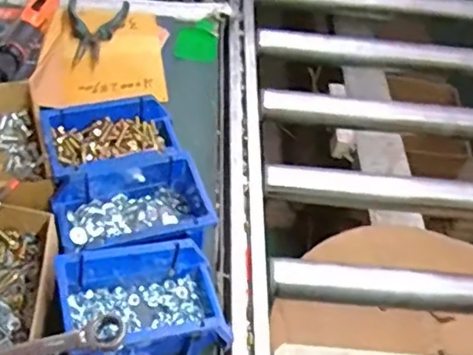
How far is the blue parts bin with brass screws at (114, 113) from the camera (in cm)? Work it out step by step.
Edges: (45, 147), (168, 112)
True span ≈ 15.1 cm
Span in pixels = sqrt((168 - 45)^2 + (147 - 112)^2) = 128 px
Focal length ≈ 600 px
Depth = focal length * true span / span in pixels = 600 * 15.1 / 128 = 70.8 cm
